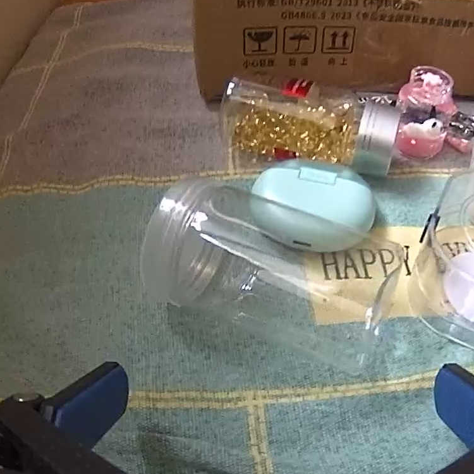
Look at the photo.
As for the mint case at (313, 207) and the pink figurine bottle at (426, 113), the farther away is the pink figurine bottle.
A grasp on the mint case at (313, 207) requires a jaw opening of about 5.9cm.
From where the picture was taken, the open cardboard box at (369, 15) is about 25.7cm away.
